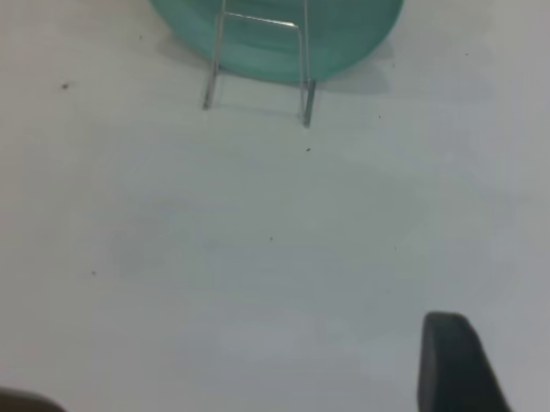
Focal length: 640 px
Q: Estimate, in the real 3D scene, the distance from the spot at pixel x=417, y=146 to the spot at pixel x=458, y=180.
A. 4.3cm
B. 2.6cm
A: A.
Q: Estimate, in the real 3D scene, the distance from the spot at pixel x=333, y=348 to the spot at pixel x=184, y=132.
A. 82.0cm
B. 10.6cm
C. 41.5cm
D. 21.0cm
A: D.
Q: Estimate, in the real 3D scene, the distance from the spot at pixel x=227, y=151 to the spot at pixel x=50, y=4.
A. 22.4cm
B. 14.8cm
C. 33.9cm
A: A.
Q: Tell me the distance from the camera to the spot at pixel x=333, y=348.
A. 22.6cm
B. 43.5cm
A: B.
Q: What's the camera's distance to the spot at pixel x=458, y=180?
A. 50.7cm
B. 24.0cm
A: A.
